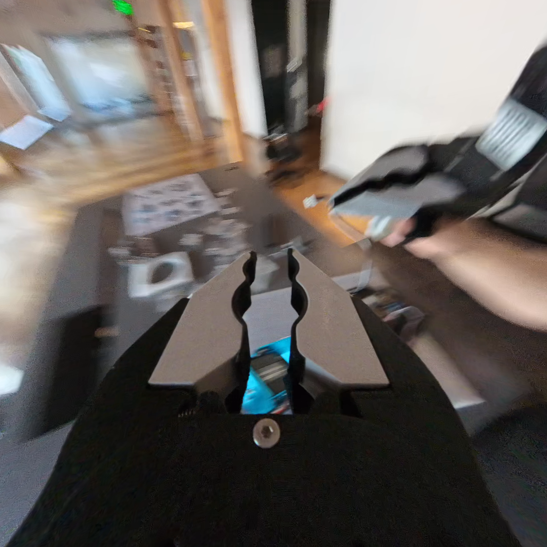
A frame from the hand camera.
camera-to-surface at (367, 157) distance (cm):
289
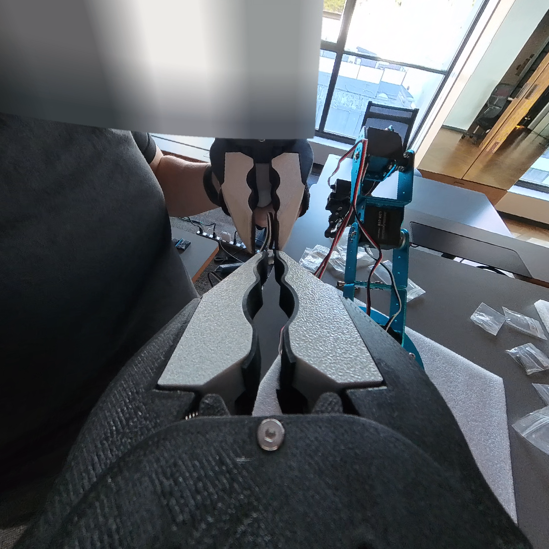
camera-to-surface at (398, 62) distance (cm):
250
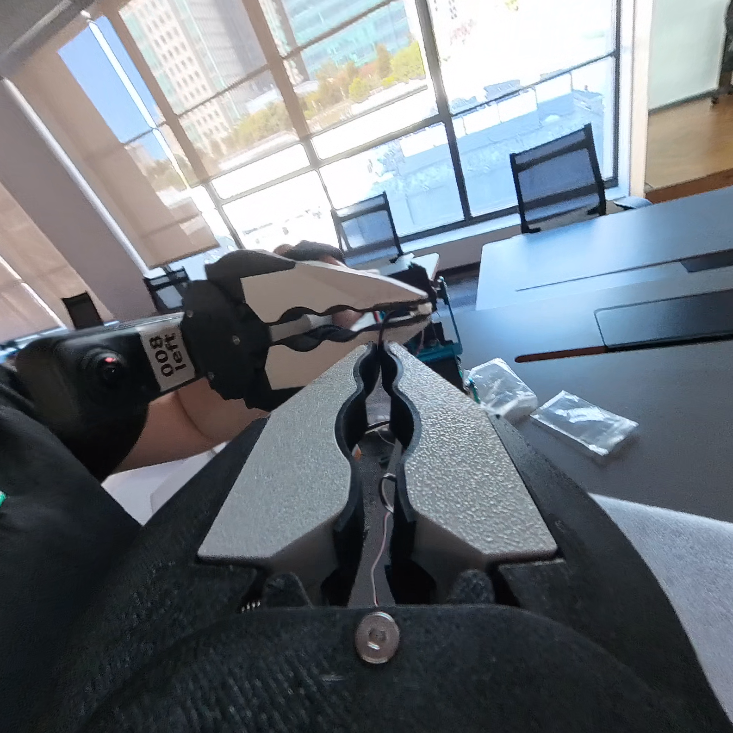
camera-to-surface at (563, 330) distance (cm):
56
